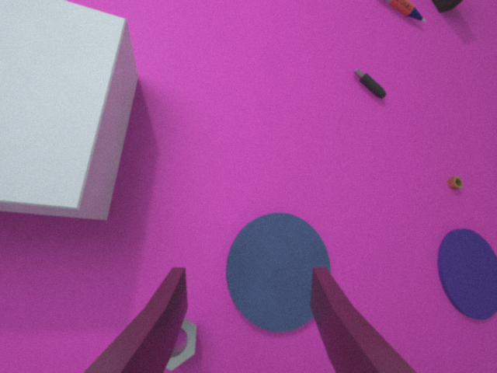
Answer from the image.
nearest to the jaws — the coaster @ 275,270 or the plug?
coaster
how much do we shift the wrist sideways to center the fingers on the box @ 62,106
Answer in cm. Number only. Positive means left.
9.2
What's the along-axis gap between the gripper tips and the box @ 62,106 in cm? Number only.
1.7
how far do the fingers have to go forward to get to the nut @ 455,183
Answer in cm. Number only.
14.7
